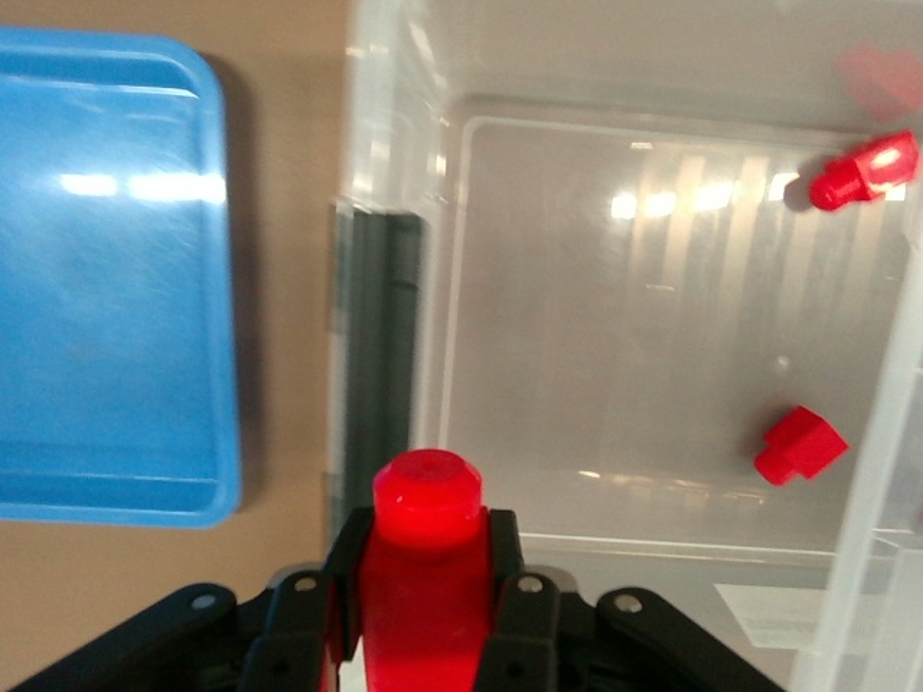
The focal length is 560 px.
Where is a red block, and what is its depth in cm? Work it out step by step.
Pixel: (426, 542)
Edge pixels: (359, 570), (489, 570)
Span in the image = 489 - 359 = 130 px
Real span ~ 3.0 cm
Distance from the camera = focal length * real span / span in the image = 560 * 3.0 / 130 = 12.9 cm
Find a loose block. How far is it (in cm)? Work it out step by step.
Pixel: (796, 443)
Edge pixels: (765, 478), (827, 422)
Span in the image = sqrt((827 - 765)**2 + (478 - 422)**2) = 84 px
Real span ~ 5.8 cm
Distance from the camera = focal length * real span / span in the image = 560 * 5.8 / 84 = 38.7 cm
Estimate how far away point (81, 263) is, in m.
0.391
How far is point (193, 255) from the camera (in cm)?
38.9
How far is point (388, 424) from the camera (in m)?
0.241
